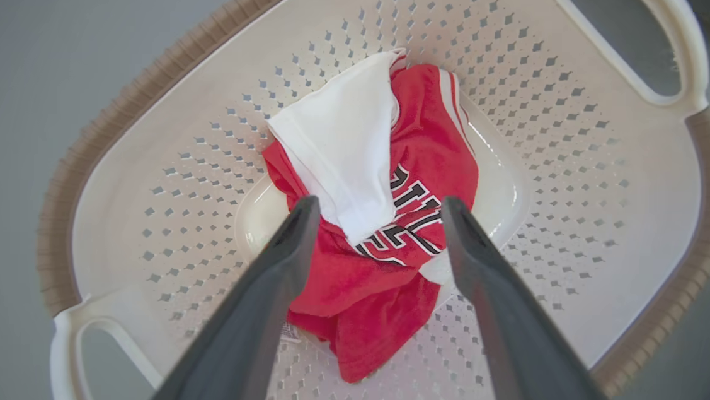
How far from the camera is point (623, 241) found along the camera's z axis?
0.15 m

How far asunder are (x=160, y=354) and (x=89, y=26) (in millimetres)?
294

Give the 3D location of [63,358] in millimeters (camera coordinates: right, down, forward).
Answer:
(-113, 62, 119)

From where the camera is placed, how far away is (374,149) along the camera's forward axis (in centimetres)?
18.5

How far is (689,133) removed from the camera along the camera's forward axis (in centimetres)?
12.9

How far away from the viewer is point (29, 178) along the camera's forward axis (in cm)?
26.2

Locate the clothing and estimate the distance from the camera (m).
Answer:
(377, 223), 0.185 m

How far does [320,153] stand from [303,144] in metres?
0.01

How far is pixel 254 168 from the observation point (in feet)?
0.80

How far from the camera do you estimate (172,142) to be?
0.17m

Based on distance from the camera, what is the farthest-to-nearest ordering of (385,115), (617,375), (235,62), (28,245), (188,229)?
1. (28,245)
2. (188,229)
3. (385,115)
4. (235,62)
5. (617,375)

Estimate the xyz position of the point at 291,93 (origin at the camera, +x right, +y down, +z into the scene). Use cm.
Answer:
(-4.3, -7.3, 20.9)

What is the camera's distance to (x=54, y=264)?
0.427ft

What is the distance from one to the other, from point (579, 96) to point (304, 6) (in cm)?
16.2

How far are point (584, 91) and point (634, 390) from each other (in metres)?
0.30

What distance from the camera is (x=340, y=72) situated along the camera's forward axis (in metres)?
0.22

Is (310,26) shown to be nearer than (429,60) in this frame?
Yes

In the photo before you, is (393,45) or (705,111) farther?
(393,45)

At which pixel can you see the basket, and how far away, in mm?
[596, 161], 174 mm
